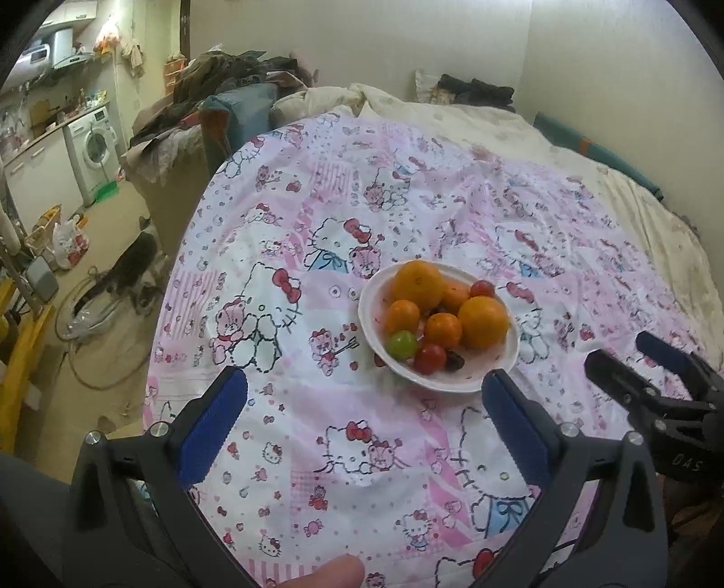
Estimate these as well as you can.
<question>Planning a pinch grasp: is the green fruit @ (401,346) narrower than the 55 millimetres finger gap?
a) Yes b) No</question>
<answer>a</answer>
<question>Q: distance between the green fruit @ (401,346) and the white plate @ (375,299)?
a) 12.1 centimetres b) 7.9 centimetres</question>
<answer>b</answer>
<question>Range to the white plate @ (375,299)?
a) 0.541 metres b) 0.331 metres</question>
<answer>b</answer>
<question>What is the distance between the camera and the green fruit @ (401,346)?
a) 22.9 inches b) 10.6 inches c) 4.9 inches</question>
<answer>b</answer>
